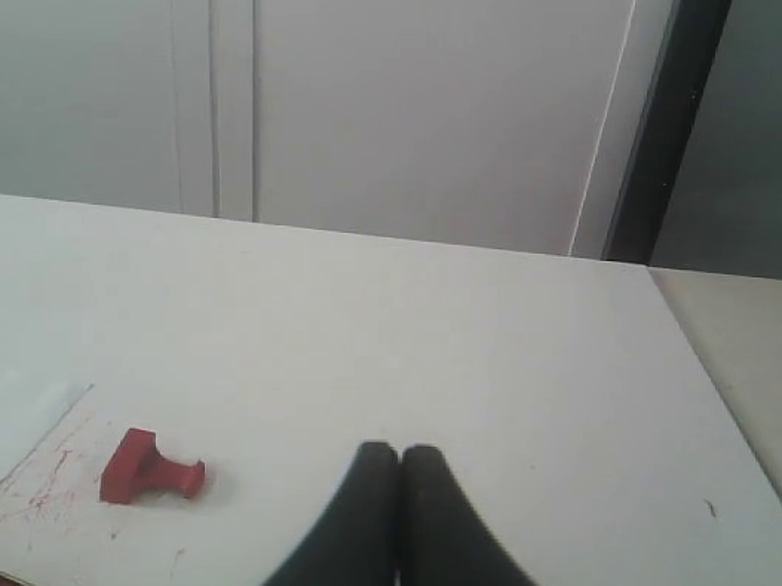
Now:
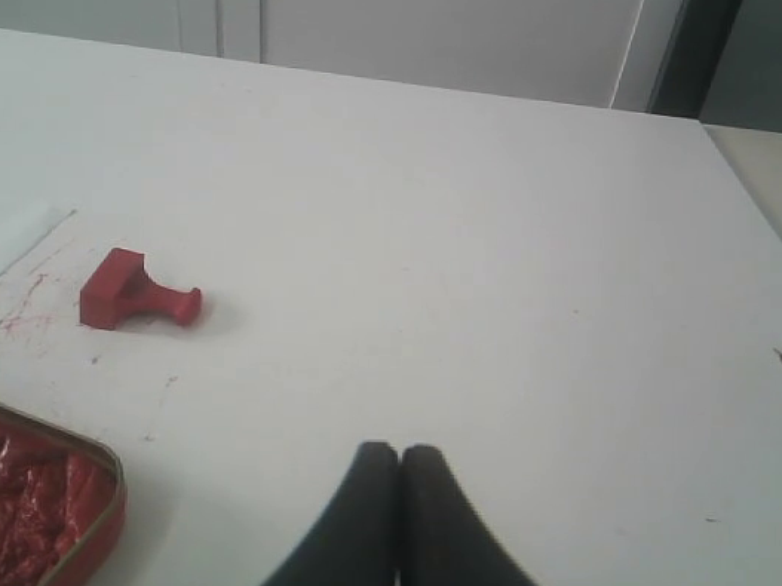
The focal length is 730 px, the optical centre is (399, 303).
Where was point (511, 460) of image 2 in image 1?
out of view
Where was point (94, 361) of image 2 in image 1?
[113, 536]
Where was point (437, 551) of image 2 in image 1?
on the gripper
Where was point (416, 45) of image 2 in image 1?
[394, 195]
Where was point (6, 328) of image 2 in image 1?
[37, 506]
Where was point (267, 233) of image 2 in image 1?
[262, 399]
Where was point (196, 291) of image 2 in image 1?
[200, 464]
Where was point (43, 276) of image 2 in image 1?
[68, 453]
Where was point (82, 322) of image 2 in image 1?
[102, 498]
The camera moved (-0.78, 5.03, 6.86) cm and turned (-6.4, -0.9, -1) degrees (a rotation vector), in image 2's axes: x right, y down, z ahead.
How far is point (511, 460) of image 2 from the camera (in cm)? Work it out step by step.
In image 1: out of view, so can't triangulate
Estimated depth ≈ 32.3 cm
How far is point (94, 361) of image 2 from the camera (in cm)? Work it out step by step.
In image 1: (113, 536)
Lens distortion: small
Without the rotation = (113, 536) rotated by (6.4, 0.9, 1) degrees = (131, 443)
Shift in y = 443 - 361 = 82 px
Pixels from centre = 443 - 303 = 140 px
Depth = (focal length × move down - pixels from centre × move ahead) / shift = (730 × 5.03 - 140 × 6.86) / 82 = (3671.9 - 960.4) / 82 = 2711.5 / 82 = 33.1 cm
